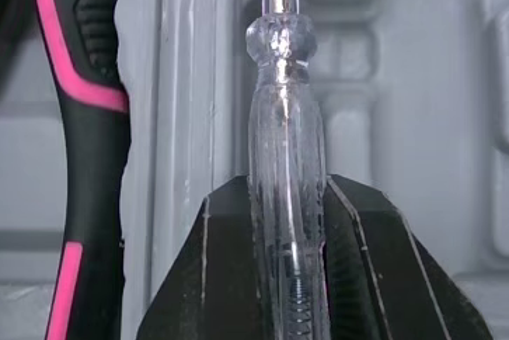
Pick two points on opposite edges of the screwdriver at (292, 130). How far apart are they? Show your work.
Physical size ≈ 1.3 cm
Edges: (250, 133), (323, 129)
Size in pixels = √((323 − 250)² + (133 − 129)²) = 73 px
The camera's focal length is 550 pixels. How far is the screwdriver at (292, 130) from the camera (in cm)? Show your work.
Distance from the camera = focal length × physical size ÷ size in pixels = 550 × 1.3 ÷ 73 = 9.8 cm
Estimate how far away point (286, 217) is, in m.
0.092
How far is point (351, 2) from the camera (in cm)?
12.1
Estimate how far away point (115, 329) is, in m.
0.108
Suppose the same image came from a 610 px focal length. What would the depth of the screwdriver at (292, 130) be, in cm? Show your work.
Distance from the camera = focal length × physical size ÷ size in pixels = 610 × 1.3 ÷ 73 = 10.9 cm
